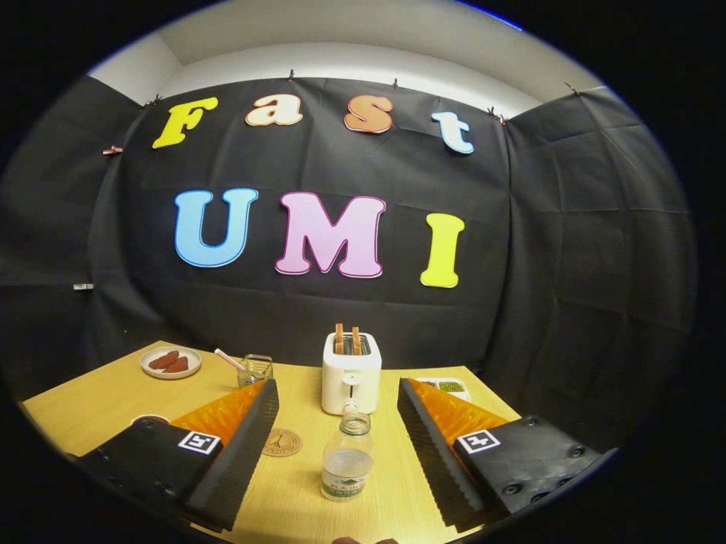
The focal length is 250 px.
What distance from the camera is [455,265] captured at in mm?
818

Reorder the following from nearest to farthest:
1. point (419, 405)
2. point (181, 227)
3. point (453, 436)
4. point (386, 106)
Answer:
1. point (453, 436)
2. point (419, 405)
3. point (181, 227)
4. point (386, 106)

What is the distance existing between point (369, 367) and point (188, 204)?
32.32 inches

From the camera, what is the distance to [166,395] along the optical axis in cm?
36.7

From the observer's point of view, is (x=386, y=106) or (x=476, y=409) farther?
(x=386, y=106)

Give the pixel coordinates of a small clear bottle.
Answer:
(346,457)

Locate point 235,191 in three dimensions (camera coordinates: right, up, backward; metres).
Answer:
(-0.414, 0.313, -0.702)

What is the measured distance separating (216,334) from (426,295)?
0.72 meters

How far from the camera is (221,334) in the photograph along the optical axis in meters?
0.71

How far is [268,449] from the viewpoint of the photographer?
0.27 m

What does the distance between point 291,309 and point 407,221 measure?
1.608ft

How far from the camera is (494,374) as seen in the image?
83.8cm

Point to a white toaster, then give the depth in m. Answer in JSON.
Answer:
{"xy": [351, 373], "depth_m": 0.422}

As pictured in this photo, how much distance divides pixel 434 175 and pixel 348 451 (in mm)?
903

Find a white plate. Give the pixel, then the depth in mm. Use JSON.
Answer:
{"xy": [171, 362], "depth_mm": 504}

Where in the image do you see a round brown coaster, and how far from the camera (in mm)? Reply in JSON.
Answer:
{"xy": [281, 442], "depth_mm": 298}

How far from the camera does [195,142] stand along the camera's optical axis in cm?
67.1

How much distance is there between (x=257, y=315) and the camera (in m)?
0.72

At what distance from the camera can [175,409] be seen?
1.065 feet

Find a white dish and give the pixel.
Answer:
(448, 387)

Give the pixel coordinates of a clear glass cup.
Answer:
(255, 369)

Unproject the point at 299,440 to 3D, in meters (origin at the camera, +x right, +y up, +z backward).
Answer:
(-0.099, -0.328, -0.315)

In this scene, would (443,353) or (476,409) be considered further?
(443,353)
